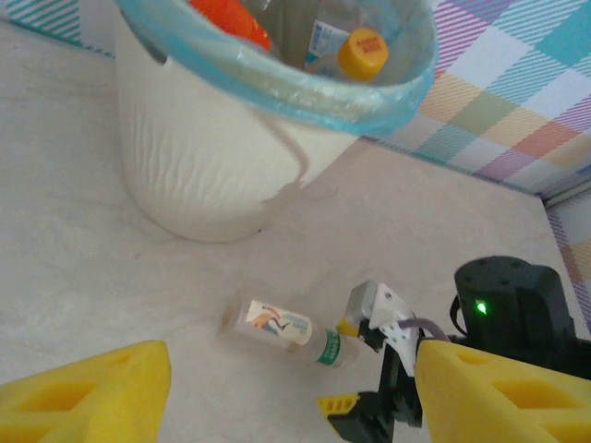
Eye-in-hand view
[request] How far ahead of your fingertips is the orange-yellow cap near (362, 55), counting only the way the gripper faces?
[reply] 18.9 centimetres forward.
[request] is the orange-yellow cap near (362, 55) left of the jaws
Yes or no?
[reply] no
